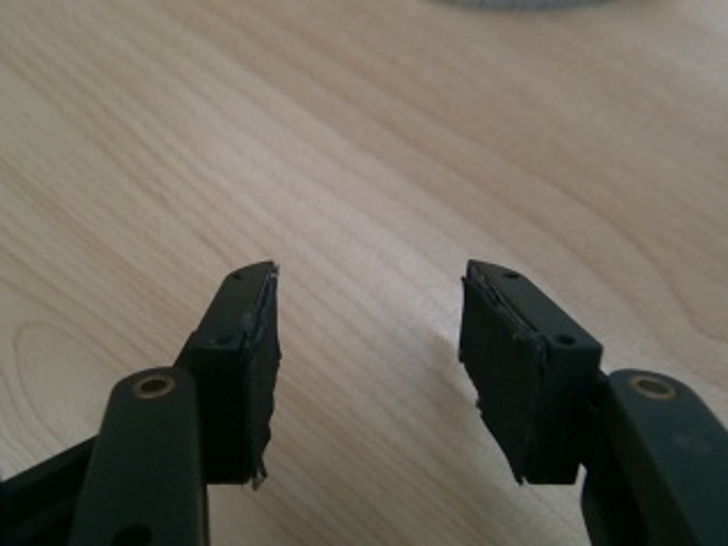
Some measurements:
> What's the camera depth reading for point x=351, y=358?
I'd estimate 13.5 centimetres.
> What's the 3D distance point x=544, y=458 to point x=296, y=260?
That's roughly 8.8 centimetres.
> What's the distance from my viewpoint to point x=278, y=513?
Roughly 12.3 centimetres from the viewpoint.
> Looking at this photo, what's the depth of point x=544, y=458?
Estimated at 7.8 centimetres.
